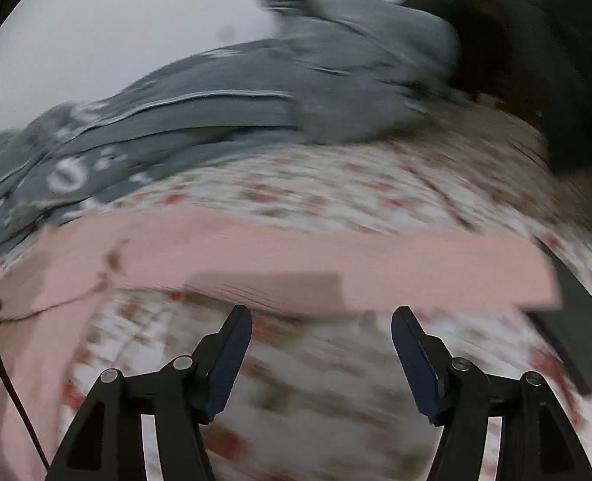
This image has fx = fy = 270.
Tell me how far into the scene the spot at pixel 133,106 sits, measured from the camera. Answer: Somewhere near 370mm.
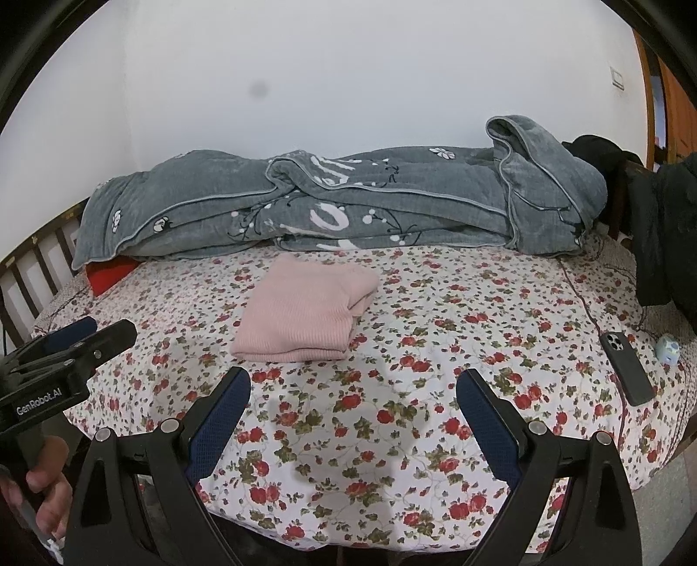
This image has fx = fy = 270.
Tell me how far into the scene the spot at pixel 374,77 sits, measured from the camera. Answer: Somewhere near 680mm.
